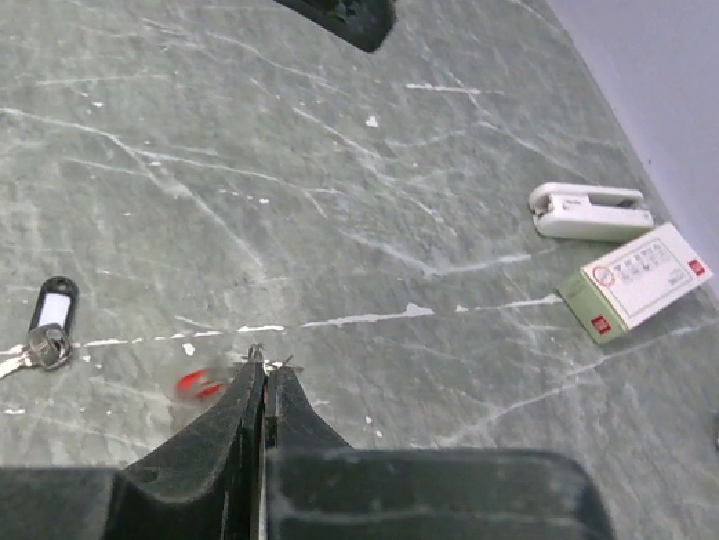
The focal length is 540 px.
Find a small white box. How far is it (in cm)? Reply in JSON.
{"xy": [631, 283], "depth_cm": 40.2}
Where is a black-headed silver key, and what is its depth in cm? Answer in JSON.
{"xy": [48, 348], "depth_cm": 31.4}
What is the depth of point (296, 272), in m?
0.380
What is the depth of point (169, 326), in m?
0.341
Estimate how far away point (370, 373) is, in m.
0.360
